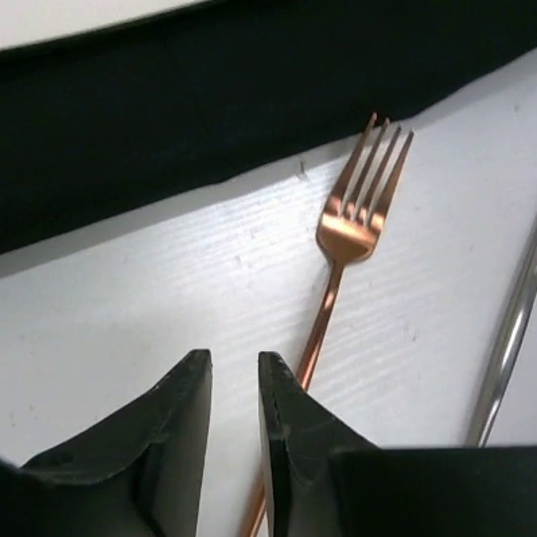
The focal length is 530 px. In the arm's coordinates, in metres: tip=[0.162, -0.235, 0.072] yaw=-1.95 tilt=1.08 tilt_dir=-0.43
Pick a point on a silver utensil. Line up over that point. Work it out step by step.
Silver utensil: pixel (533, 277)
Spot straight below the gripper: (233, 374)
Error right in the picture ≈ 0.132 m
Error up in the picture ≈ 0.042 m
Picture right, in the arm's axes = (cos(yaw), sin(yaw)) = (cos(-1.95), sin(-1.95)) = (-0.370, -0.929)
Picture up, in the arm's axes = (-sin(yaw), cos(yaw)) = (0.929, -0.370)
Move = error right × picture right + error up × picture up = 0.132 × (-0.370, -0.929) + 0.042 × (0.929, -0.370) = (-0.010, -0.138) m
Target = tip + move = (0.162, -0.235) + (-0.010, -0.138) = (0.152, -0.373) m
Length of the move = √((-0.010)² + (-0.138)²) = 0.138 m
Lined up already (within 0.02 m)? 0.138 ≥ 0.02, so no
